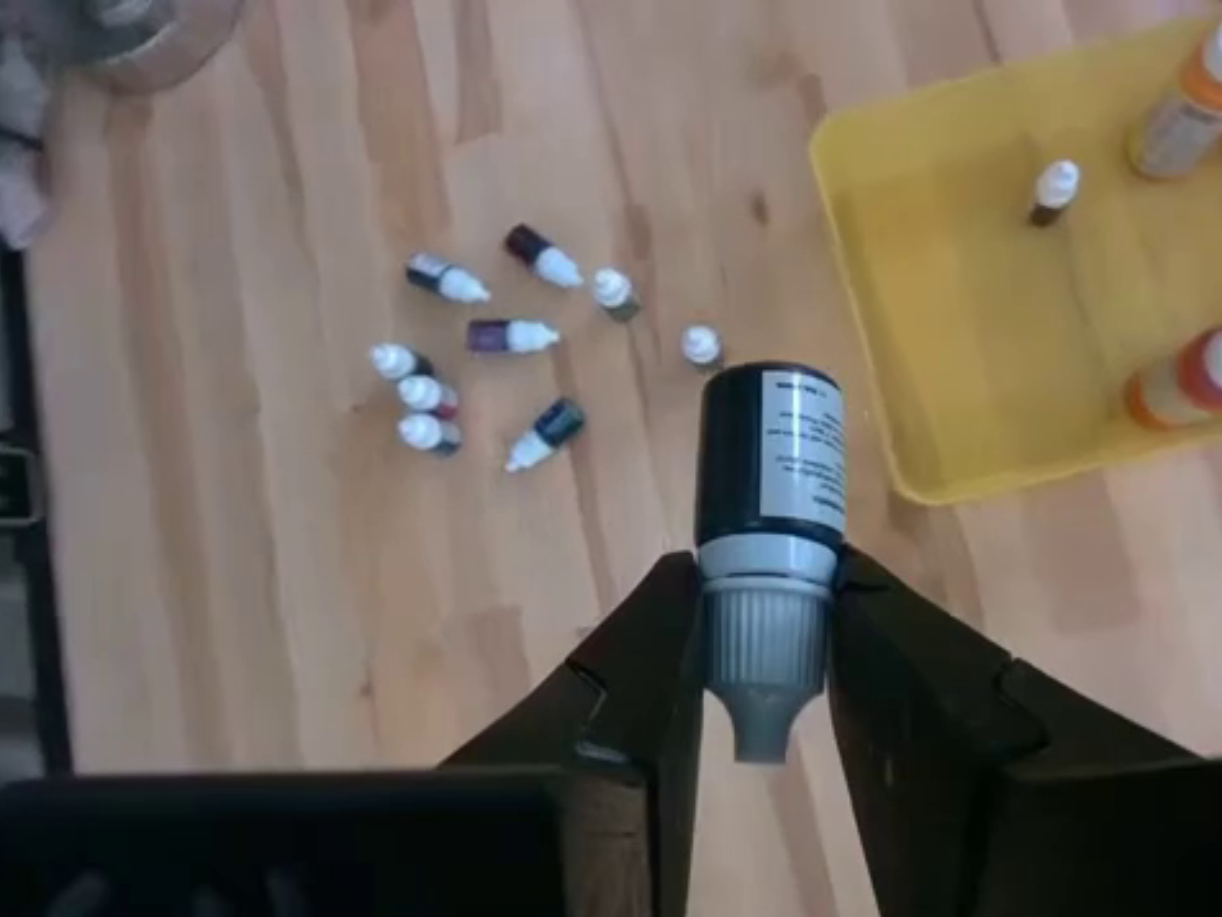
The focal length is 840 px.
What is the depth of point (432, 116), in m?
0.485
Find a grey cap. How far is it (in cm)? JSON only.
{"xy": [763, 612], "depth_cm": 9.5}
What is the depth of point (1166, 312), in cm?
41.3
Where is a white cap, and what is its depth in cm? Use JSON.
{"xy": [1058, 178], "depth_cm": 38.7}
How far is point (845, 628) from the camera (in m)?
0.093
